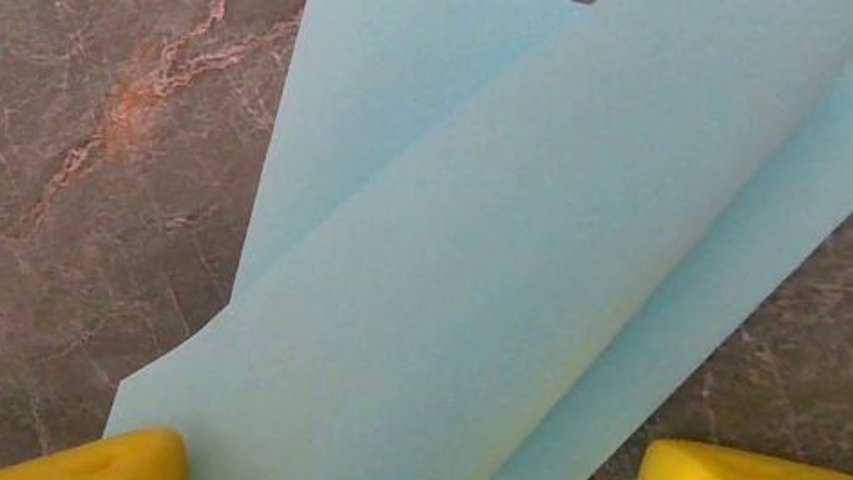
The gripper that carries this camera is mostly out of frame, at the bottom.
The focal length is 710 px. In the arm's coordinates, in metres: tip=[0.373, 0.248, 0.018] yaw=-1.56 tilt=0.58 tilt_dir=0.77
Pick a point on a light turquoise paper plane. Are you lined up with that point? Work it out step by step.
Light turquoise paper plane: pixel (518, 183)
Where the gripper would land: (423, 463)
Offset right in the image ≈ 0.012 m
Offset up in the image ≈ 0.037 m
Image right, in the arm's axes = (cos(yaw), sin(yaw)) = (cos(-1.56), sin(-1.56)) = (0.011, -1.000)
Image up, in the arm's axes = (-sin(yaw), cos(yaw)) = (1.000, 0.011)
Move = offset right × image right + offset up × image up = 0.012 × (0.011, -1.000) + 0.037 × (1.000, 0.011) = (0.037, -0.012) m
Goal = tip + move = (0.373, 0.248) + (0.037, -0.012) = (0.410, 0.236) m
Length of the move = √(0.037² + (-0.012)²) = 0.039 m
Lined up (within 0.02 m)? 0.039 ≥ 0.02, so no
